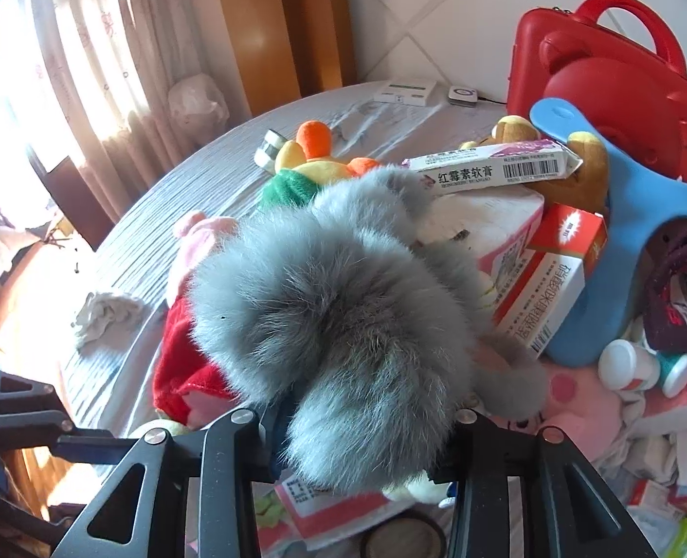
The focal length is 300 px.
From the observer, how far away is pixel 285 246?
72 mm

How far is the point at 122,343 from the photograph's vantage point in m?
0.27

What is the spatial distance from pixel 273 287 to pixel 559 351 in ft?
0.52

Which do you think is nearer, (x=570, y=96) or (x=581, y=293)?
(x=581, y=293)

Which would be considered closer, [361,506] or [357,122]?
[361,506]

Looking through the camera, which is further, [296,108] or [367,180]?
[296,108]

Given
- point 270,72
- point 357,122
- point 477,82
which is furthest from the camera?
point 270,72

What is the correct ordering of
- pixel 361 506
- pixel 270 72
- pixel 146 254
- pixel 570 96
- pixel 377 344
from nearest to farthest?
pixel 377 344
pixel 361 506
pixel 570 96
pixel 146 254
pixel 270 72

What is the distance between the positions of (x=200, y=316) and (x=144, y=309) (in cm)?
28.5

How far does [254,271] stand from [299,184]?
0.12 m

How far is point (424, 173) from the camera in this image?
0.526ft

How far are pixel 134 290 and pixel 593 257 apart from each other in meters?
0.44

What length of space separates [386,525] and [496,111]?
0.64 meters

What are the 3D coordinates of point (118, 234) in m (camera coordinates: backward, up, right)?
(-0.391, 0.074, -0.373)

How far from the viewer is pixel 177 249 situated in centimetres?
33.6

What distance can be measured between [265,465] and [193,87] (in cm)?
138.5

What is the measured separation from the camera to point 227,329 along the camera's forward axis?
7.0 cm

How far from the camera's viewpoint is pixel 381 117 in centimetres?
46.0

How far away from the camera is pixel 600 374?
11.3 centimetres

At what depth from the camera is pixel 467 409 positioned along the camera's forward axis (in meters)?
0.07

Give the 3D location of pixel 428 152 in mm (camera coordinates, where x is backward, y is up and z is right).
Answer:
(-379, 176, 117)

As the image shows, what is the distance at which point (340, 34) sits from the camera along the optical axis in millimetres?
538

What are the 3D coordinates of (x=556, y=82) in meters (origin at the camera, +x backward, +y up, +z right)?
(-0.219, 0.224, 0.238)
